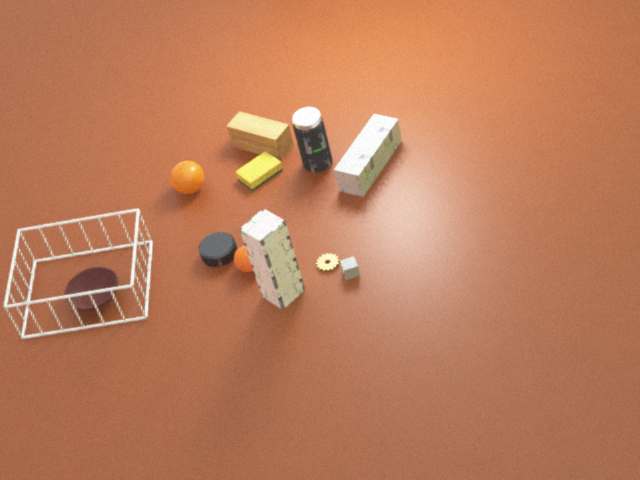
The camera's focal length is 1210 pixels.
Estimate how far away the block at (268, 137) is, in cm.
298.1
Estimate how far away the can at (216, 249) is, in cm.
271.4
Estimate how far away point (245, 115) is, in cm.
298.5
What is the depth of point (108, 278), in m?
2.749
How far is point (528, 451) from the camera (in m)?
2.244
